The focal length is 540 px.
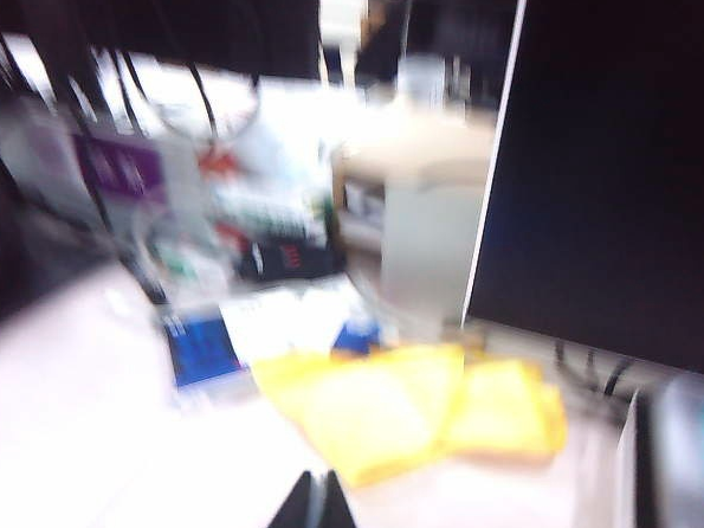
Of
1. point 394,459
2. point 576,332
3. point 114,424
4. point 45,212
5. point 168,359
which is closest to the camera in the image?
point 576,332

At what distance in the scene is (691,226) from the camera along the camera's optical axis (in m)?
0.211

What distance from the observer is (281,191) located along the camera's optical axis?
62.6 centimetres

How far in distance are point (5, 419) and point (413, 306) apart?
36.0 cm

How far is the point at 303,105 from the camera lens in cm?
60.0

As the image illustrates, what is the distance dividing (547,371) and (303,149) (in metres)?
0.359

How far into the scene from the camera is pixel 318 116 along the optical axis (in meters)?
0.613

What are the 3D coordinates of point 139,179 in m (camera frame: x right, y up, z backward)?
(-0.218, 0.086, -0.560)

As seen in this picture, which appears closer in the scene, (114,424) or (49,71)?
(114,424)

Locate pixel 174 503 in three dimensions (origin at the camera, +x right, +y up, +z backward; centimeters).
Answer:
(-12.5, -16.9, -38.3)

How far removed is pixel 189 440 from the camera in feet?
1.403

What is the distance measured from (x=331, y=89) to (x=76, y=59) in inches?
10.00

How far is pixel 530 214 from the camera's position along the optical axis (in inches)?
9.21

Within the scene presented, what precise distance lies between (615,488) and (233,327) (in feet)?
1.125

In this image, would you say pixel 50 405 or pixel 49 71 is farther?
pixel 49 71

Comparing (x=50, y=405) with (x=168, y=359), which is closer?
(x=50, y=405)

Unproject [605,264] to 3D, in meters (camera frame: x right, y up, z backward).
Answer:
(0.110, 0.000, -0.232)

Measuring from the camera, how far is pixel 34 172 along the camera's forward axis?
1.982 ft

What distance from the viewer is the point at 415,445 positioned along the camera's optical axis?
0.401 meters

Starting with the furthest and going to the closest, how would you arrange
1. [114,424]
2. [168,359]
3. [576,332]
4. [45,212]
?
[45,212] → [168,359] → [114,424] → [576,332]

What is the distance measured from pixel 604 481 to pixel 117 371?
0.415m

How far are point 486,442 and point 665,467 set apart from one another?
5.02 inches

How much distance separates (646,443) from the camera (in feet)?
1.104
